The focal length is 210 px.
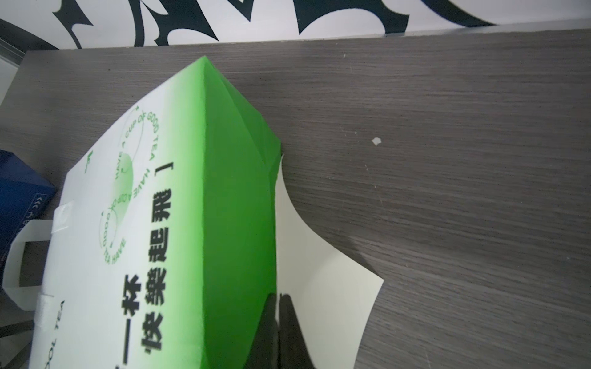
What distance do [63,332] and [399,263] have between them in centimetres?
27.1

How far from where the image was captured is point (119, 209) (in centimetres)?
14.1

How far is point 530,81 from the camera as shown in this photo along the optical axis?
17.1 centimetres

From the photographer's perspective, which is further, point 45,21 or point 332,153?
point 45,21

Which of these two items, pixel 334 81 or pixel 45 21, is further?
pixel 45 21

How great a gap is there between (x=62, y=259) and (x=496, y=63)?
440 millimetres

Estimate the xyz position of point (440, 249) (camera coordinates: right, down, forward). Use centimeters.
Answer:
(11.9, 4.5, 15.7)

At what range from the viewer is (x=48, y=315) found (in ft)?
0.64

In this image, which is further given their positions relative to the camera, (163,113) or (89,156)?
(89,156)

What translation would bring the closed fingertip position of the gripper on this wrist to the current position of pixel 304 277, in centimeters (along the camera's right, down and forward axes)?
(1.6, 2.3, 8.4)

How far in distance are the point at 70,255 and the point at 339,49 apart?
1.080 feet

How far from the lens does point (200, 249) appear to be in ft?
0.28

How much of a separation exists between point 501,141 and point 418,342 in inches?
6.26

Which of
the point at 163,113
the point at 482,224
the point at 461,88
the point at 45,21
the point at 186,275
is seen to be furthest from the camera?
the point at 45,21

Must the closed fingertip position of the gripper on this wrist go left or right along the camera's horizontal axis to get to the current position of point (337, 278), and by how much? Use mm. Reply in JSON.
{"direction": "right", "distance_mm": 43}

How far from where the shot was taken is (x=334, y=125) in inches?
8.14

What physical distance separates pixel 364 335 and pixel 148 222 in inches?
6.57

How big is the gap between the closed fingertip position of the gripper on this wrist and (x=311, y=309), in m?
0.09

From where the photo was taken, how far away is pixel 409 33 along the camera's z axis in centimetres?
21.3

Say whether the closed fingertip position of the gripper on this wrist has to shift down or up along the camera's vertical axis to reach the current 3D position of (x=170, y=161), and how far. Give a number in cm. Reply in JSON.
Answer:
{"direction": "up", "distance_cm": 6.2}

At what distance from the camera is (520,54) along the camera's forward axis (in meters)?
0.18

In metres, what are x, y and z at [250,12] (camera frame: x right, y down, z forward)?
(-0.040, -0.189, 0.241)

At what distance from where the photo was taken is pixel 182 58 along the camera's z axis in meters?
0.30

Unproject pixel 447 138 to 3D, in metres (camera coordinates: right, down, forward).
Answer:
(0.139, -0.038, 0.176)

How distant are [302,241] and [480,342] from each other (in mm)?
136

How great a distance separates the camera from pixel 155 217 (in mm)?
106

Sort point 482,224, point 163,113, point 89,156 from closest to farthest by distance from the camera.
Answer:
1. point 163,113
2. point 482,224
3. point 89,156
